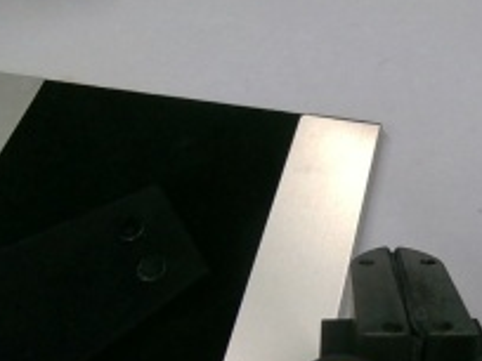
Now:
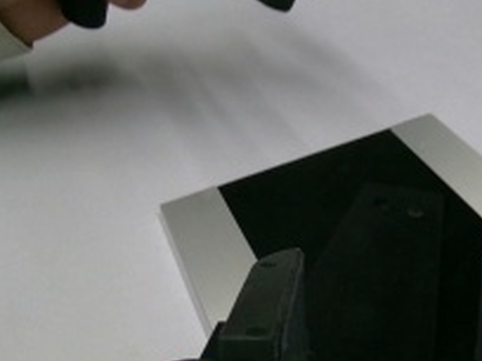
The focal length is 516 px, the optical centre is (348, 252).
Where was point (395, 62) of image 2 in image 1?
out of view
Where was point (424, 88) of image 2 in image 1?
out of view
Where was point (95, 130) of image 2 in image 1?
out of view
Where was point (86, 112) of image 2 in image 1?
out of view
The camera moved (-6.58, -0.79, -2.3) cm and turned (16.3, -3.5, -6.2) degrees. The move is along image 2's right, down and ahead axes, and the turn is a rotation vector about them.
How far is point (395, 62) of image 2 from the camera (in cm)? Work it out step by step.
Match in image 1: out of view, so can't triangulate
Depth ≈ 34.5 cm
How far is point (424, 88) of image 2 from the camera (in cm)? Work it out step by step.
Match in image 1: out of view, so can't triangulate
Depth ≈ 32.4 cm
